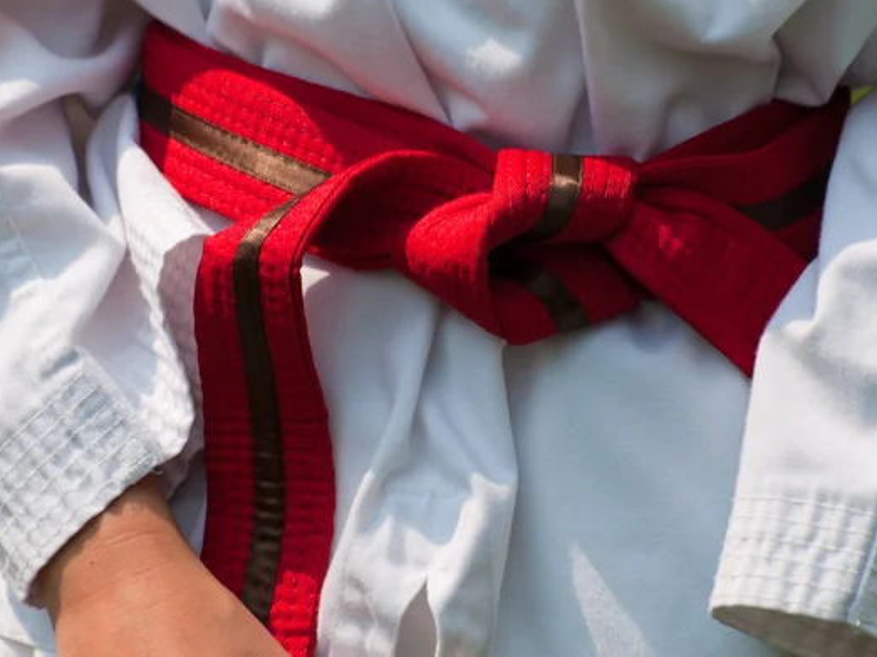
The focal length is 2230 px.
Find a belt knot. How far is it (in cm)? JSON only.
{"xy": [560, 196], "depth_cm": 74.4}
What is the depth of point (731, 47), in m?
0.749
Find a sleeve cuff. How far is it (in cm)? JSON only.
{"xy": [56, 476], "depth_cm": 74.6}
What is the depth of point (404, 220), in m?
0.764
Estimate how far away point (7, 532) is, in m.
0.750
